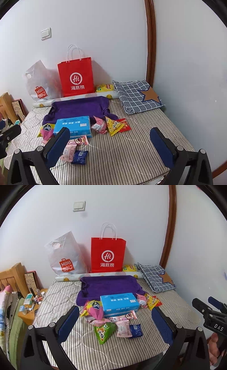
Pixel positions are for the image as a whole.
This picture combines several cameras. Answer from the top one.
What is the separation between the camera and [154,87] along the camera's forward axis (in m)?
0.769

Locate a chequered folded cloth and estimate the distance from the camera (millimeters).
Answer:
(137,96), 612 millimeters

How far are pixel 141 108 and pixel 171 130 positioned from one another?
0.204 metres

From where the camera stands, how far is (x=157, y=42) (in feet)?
1.989

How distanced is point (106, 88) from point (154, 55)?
1.500 feet

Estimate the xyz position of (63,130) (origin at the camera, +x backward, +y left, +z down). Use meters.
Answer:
(-0.092, 0.057, 0.043)

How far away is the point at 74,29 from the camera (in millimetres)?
538

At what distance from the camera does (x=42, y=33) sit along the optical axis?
1.534 feet

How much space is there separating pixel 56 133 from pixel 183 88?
26.39 inches

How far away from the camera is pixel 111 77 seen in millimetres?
763

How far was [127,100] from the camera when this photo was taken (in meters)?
0.538

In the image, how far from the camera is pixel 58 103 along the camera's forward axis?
0.556 meters

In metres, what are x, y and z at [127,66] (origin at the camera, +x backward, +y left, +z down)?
(-0.747, -0.110, -0.209)

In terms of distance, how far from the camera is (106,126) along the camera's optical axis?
0.383 meters

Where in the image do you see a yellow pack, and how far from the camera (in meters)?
[114, 125], 0.380 meters

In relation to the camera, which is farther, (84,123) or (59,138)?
(84,123)

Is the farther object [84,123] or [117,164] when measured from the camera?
[84,123]

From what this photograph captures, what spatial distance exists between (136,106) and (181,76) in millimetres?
326

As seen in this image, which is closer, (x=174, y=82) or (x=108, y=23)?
(x=174, y=82)
